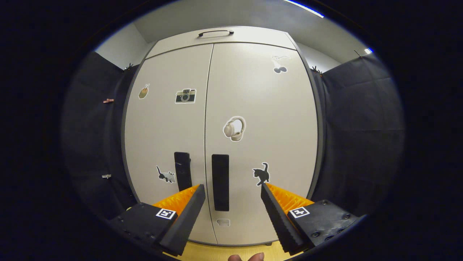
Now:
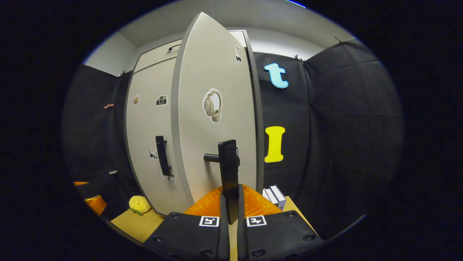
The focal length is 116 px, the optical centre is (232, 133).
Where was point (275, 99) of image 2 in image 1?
hidden
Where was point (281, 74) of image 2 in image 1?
hidden
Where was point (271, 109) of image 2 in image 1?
hidden
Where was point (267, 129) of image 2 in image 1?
hidden
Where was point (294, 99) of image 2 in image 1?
hidden
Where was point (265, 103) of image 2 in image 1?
hidden
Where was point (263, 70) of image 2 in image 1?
hidden
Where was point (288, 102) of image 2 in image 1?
hidden
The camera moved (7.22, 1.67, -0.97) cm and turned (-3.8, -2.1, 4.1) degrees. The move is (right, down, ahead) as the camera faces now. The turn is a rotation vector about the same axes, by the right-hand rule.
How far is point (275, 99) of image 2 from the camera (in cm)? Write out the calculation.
Match in image 1: hidden, so can't triangulate
Depth ≈ 80.1 cm
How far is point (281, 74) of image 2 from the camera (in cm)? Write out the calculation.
Match in image 1: hidden, so can't triangulate
Depth ≈ 79.5 cm
